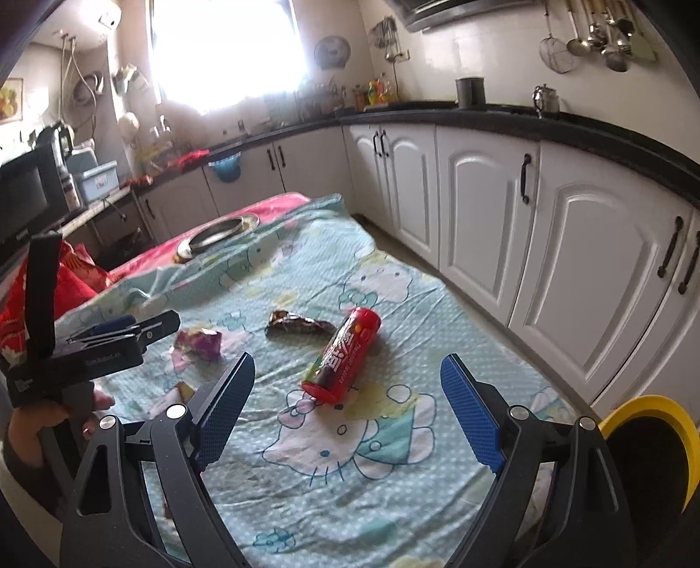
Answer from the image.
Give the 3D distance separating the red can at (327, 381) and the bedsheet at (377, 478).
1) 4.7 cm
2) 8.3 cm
2) 8.3 cm
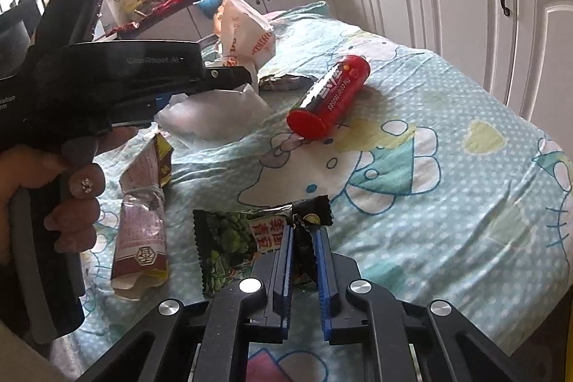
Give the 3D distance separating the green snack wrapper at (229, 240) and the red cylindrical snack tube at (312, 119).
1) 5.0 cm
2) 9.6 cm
2) 9.6 cm
